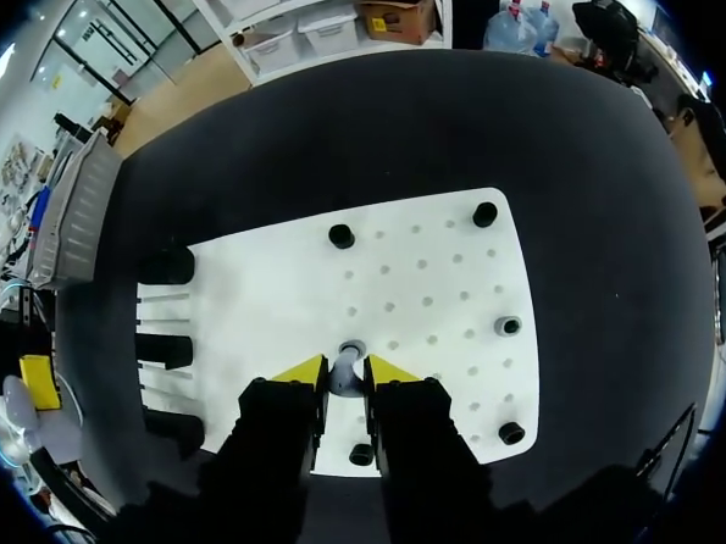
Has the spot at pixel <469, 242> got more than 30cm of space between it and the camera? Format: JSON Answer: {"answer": false}
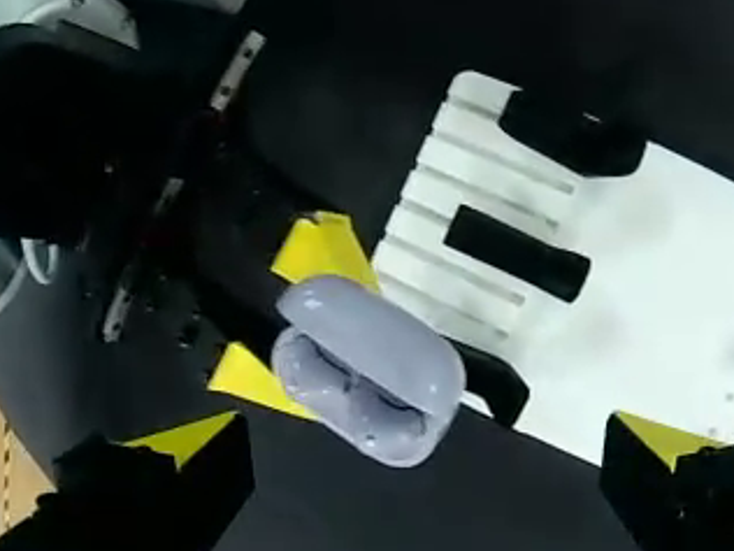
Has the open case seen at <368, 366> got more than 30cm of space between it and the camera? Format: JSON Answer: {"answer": false}
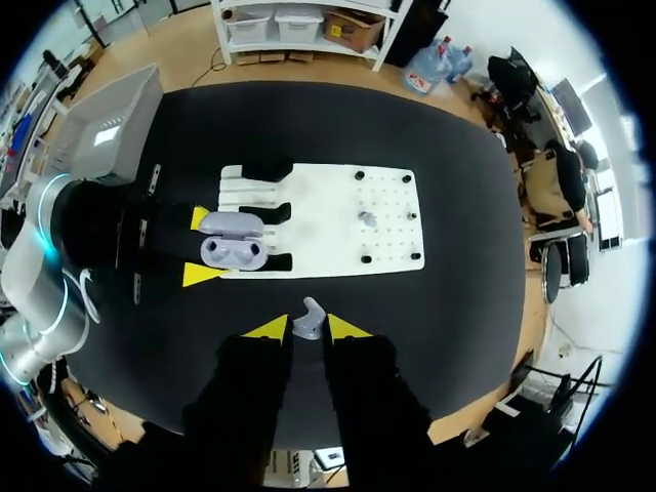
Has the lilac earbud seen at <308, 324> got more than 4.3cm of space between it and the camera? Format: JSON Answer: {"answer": true}
